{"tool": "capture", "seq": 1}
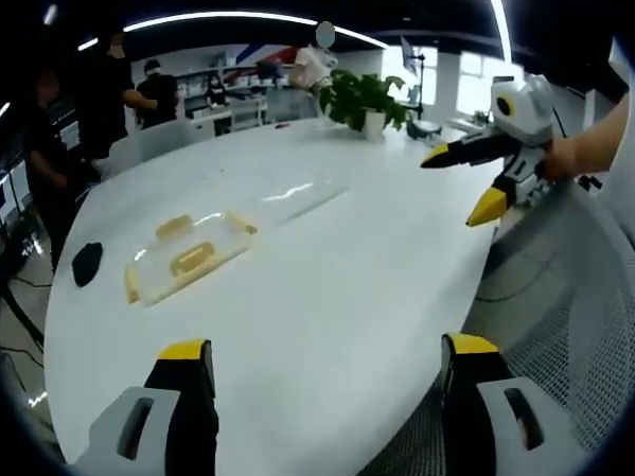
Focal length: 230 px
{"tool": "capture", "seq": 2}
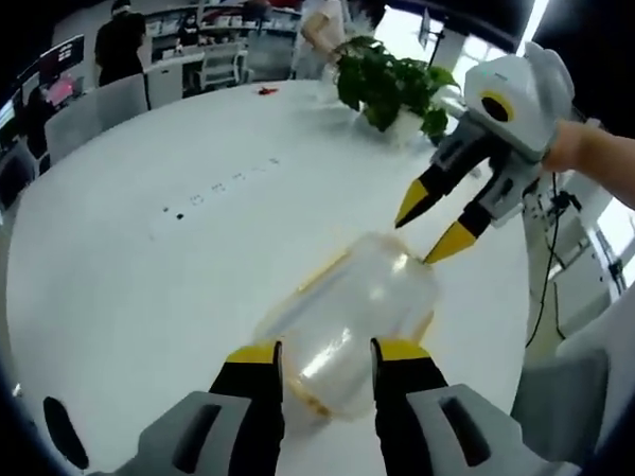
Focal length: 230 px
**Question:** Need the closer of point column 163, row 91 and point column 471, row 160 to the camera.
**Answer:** Point column 471, row 160

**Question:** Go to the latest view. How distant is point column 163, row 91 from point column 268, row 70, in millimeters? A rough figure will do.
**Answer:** 1167 mm

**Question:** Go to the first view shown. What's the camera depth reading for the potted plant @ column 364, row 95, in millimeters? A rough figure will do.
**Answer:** 677 mm

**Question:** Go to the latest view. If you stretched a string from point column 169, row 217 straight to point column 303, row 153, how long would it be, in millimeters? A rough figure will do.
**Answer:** 295 mm

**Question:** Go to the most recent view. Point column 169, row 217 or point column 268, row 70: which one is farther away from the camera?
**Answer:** Point column 268, row 70

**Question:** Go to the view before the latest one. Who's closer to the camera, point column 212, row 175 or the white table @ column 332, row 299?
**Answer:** The white table @ column 332, row 299

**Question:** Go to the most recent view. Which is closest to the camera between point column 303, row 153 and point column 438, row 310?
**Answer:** Point column 438, row 310

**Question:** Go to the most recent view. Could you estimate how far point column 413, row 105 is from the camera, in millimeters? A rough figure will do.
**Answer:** 481 mm

